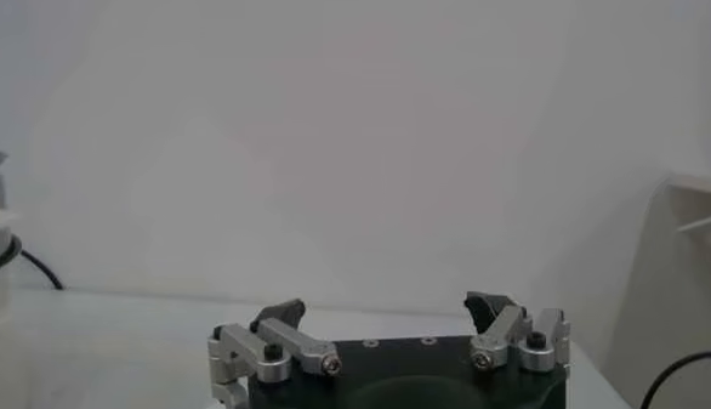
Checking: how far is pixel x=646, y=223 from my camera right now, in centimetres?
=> 50.3 centimetres
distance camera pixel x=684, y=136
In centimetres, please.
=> 47.5 centimetres
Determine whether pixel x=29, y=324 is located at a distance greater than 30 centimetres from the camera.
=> Yes
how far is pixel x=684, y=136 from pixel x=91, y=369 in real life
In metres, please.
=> 0.720 metres
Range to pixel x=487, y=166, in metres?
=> 0.501 metres
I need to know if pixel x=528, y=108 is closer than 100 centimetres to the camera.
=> Yes
